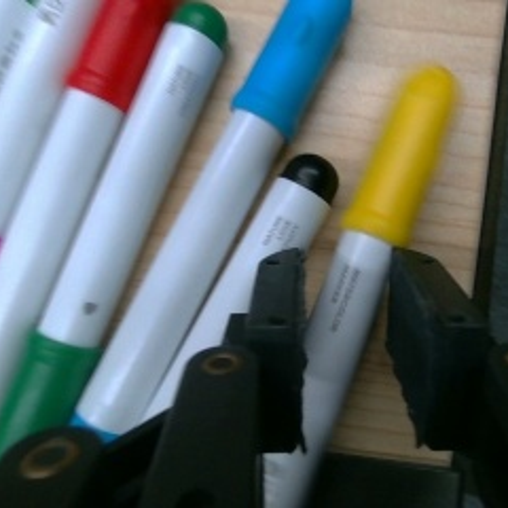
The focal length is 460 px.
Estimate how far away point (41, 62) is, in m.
0.113
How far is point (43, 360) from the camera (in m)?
0.107
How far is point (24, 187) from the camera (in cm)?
11.5
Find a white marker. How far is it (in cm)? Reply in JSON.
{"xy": [102, 81], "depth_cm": 11.3}
